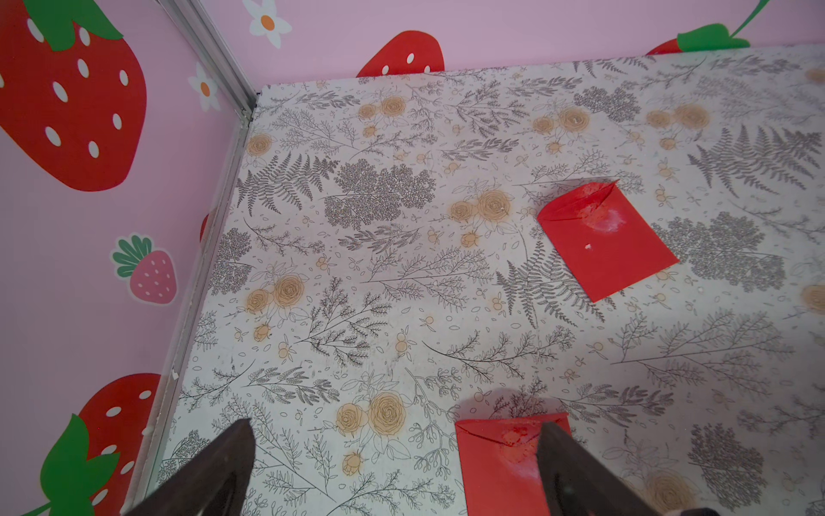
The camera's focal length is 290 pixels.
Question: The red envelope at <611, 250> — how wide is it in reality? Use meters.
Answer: 0.101 meters

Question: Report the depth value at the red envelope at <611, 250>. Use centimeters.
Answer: 31.6 centimeters

